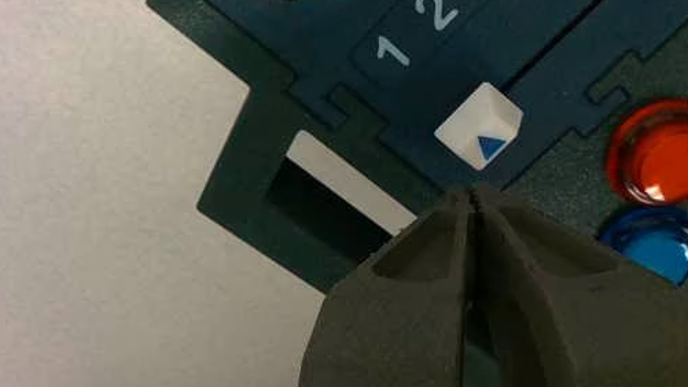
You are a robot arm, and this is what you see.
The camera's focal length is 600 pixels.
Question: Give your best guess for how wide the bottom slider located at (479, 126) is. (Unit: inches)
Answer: 0.8 inches

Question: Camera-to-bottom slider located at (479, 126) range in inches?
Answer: 5.6 inches

